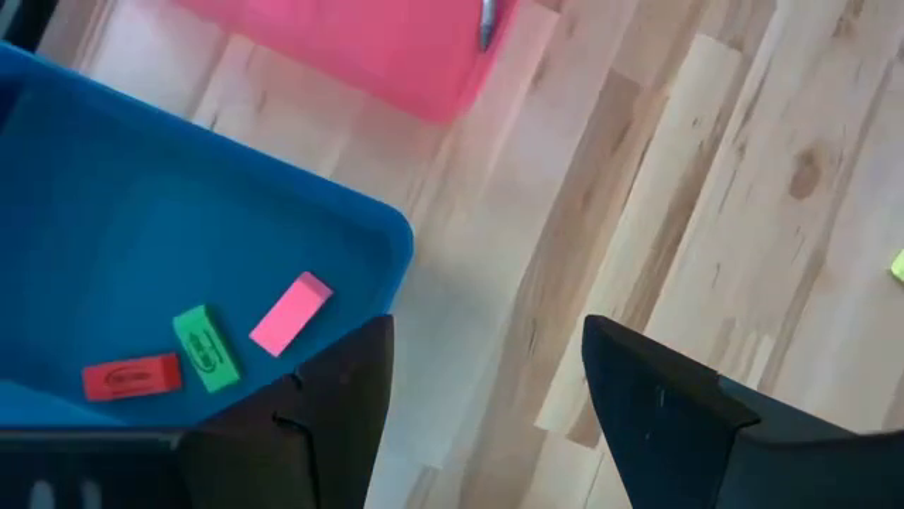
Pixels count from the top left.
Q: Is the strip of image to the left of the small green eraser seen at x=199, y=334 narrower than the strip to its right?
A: yes
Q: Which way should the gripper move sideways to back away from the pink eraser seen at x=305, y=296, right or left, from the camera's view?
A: right
